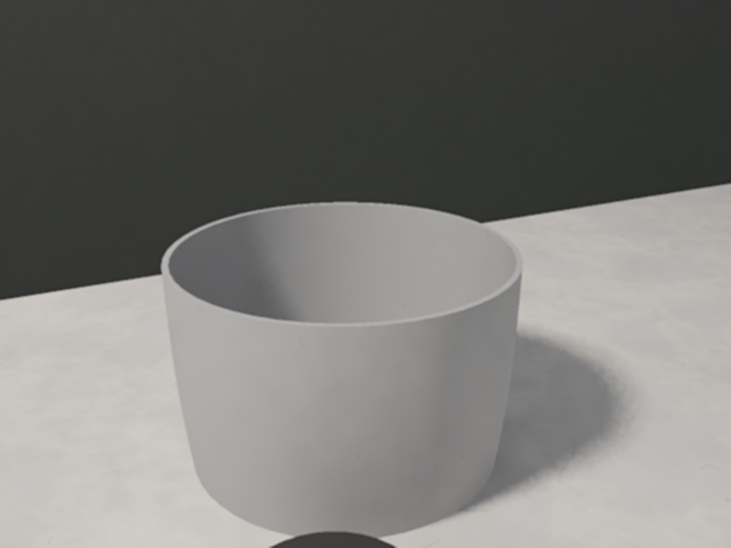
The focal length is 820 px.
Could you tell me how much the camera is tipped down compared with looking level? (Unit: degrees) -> about 21°
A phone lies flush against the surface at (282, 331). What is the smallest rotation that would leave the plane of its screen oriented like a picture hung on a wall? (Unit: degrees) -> about 0°
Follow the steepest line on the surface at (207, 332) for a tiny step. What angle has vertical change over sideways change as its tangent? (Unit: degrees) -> about 90°
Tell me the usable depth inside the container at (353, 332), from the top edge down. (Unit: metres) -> about 0.071 meters
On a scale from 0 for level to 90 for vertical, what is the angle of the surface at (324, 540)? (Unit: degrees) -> about 0°
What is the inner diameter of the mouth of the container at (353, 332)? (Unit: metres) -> about 0.116 meters
